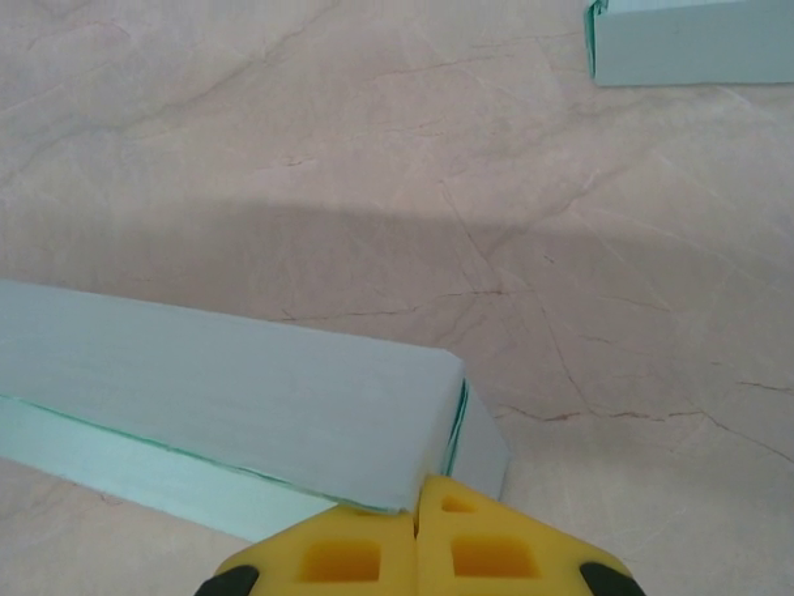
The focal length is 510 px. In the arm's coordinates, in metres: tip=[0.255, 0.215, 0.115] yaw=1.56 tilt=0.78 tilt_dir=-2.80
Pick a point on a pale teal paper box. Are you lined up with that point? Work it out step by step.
Pale teal paper box: pixel (644, 42)
Going straight down, the gripper lands at: (508, 480)
Offset right in the image ~ 0.061 m
Offset up in the image ~ 0.150 m
Image right, in the arm's axes = (cos(yaw), sin(yaw)) = (cos(1.56), sin(1.56)) = (0.011, 1.000)
Image up, in the arm's axes = (-sin(yaw), cos(yaw)) = (-1.000, 0.011)
Move = offset right * image right + offset up * image up = 0.061 * (0.011, 1.000) + 0.150 * (-1.000, 0.011) = (-0.149, 0.063) m
Goal = tip + move = (0.255, 0.215) + (-0.149, 0.063) = (0.106, 0.278) m
Length of the move = sqrt((-0.149)**2 + 0.063**2) = 0.162 m
Lined up (within 0.02 m)? 0.162 >= 0.02, so no
